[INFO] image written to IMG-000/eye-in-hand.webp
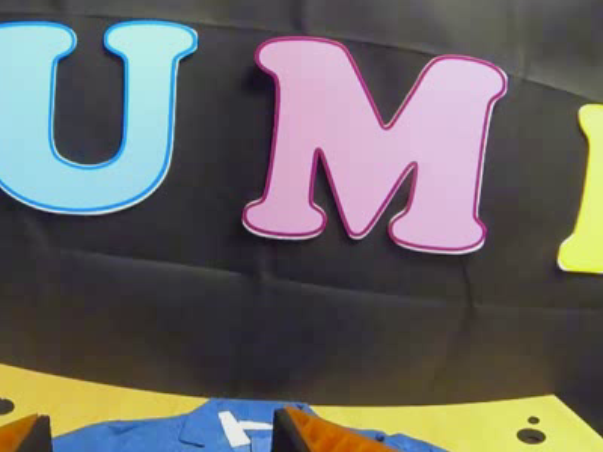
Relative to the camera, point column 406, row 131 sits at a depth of 0.590 meters.
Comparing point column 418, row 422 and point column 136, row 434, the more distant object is point column 418, row 422.
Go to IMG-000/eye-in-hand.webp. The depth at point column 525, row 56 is 0.584 meters.
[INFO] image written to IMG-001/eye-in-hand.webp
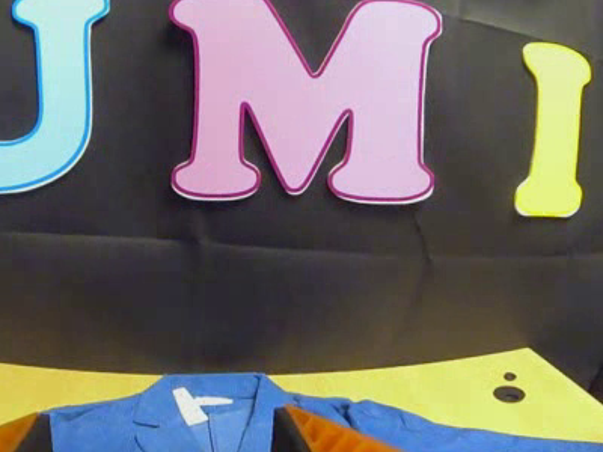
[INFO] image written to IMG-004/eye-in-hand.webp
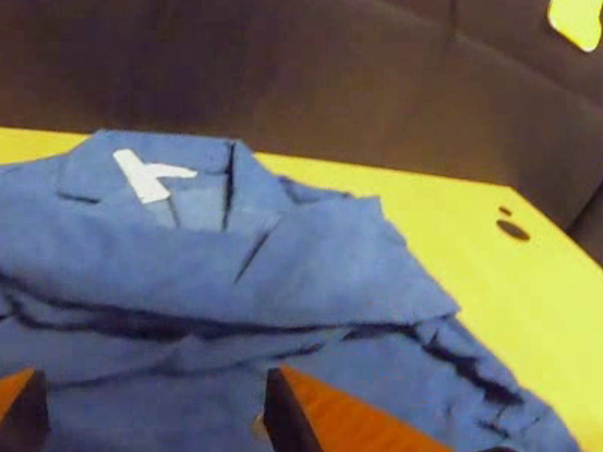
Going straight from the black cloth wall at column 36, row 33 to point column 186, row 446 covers 0.418 meters.
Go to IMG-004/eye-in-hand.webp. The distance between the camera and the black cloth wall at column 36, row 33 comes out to 0.371 meters.
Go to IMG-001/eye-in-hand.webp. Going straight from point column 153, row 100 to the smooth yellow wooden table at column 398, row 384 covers 0.554 meters.
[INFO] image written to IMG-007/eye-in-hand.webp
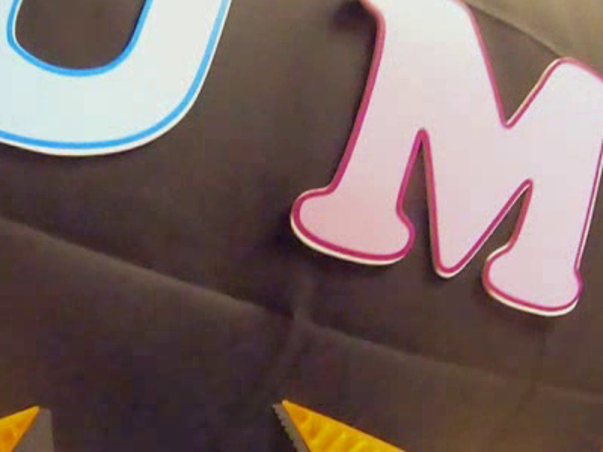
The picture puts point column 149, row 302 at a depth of 0.340 meters.
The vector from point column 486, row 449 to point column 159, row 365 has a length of 0.376 meters.
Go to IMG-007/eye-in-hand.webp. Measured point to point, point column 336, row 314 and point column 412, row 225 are 0.100 meters apart.
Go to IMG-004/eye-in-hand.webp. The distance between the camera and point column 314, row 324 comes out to 0.260 meters.
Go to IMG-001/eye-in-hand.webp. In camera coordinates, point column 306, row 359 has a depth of 0.682 meters.
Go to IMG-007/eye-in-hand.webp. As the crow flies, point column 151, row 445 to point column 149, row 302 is 0.150 meters.
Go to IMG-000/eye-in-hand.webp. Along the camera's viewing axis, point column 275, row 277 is 0.634 meters out.
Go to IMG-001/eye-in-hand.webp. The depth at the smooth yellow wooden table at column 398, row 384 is 0.670 meters.
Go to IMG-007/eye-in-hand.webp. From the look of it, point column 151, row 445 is 0.357 meters from the camera.
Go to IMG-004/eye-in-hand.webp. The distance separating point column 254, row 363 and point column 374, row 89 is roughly 0.411 meters.
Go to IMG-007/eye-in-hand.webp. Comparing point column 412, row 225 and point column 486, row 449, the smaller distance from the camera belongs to point column 412, row 225.
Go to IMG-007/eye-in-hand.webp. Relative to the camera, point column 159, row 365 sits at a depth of 0.349 meters.
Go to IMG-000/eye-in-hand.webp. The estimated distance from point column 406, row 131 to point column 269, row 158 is 0.179 meters.
